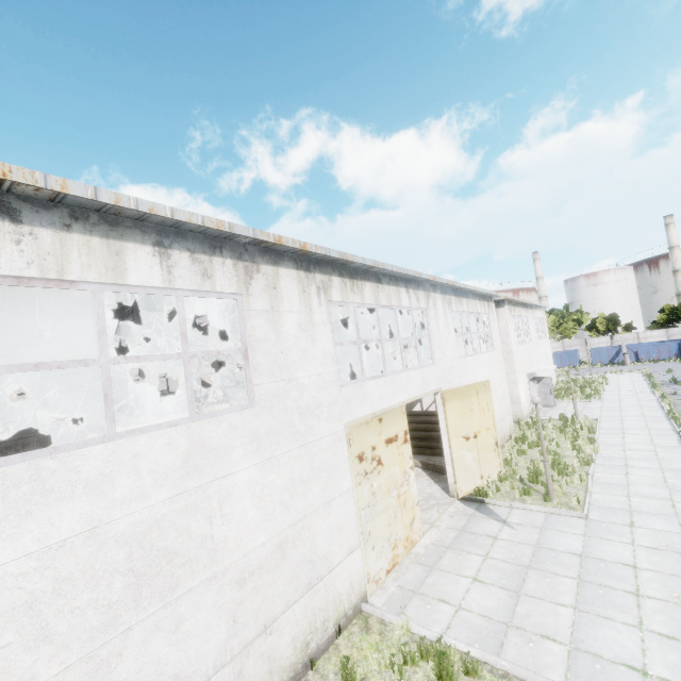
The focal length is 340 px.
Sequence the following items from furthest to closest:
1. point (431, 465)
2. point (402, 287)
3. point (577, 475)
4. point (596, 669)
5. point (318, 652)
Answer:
1. point (431, 465)
2. point (577, 475)
3. point (402, 287)
4. point (318, 652)
5. point (596, 669)

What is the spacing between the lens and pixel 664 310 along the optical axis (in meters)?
50.0

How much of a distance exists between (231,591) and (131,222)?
5786 mm

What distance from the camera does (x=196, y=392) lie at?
22047mm

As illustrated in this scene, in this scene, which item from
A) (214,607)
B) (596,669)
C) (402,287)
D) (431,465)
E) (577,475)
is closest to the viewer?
(214,607)

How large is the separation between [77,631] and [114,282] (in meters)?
4.17

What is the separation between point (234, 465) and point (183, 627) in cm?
216

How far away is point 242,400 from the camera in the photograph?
24.6 m

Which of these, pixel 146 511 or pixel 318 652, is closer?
pixel 146 511

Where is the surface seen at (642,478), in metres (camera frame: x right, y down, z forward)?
(10.63, 4.86, 12.00)

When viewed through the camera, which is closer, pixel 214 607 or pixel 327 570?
pixel 214 607

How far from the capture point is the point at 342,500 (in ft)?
24.8

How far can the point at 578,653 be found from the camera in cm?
587

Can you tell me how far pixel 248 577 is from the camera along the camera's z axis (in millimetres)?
5574

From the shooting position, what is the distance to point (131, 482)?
4.48 meters

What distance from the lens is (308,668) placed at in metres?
6.23

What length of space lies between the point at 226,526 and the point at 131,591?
139 cm

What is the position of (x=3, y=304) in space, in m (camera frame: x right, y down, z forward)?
(-10.65, -1.13, 10.77)

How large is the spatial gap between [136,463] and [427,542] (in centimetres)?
848

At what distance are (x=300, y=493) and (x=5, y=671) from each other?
4.16 metres

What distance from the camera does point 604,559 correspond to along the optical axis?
8133 mm

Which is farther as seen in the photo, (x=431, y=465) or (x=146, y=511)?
(x=431, y=465)

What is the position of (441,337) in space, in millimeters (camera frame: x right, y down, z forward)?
(3874, -102, 13117)
